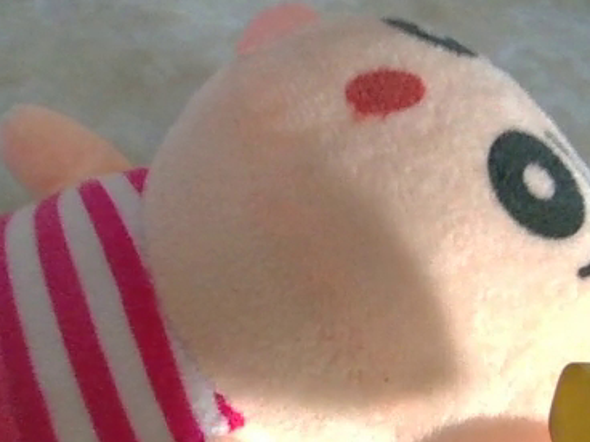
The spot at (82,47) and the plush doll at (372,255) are 21 cm apart.
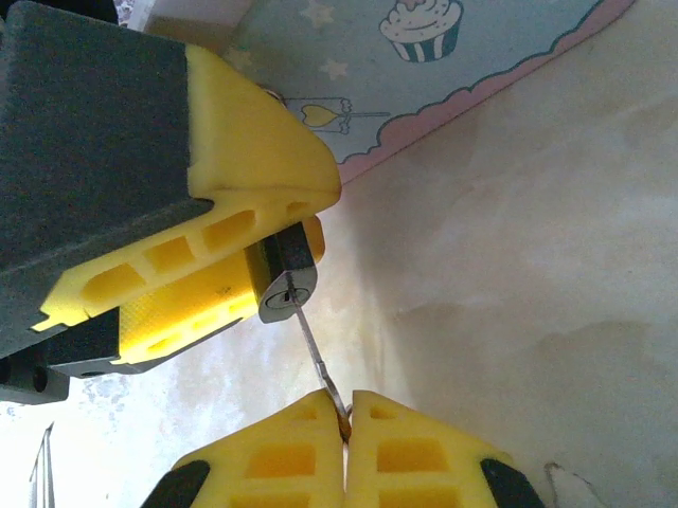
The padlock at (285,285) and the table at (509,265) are 5 cm apart.
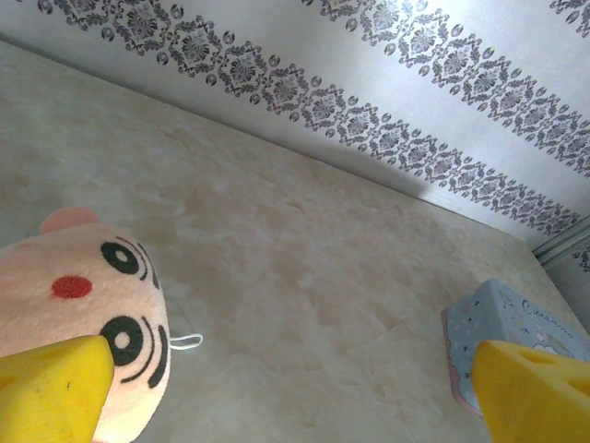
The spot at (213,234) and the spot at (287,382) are 15 cm apart.
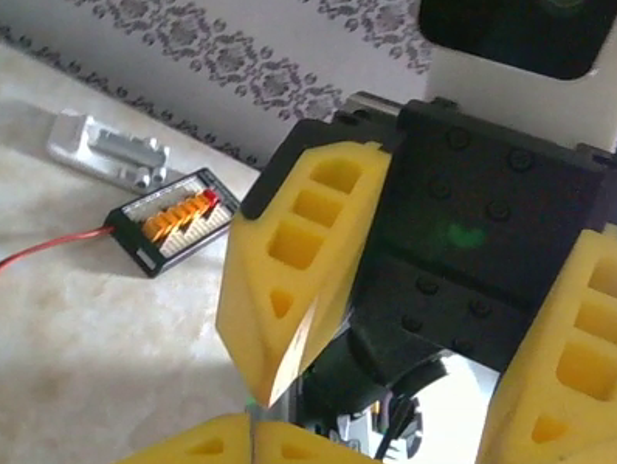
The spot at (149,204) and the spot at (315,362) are 20 cm apart.
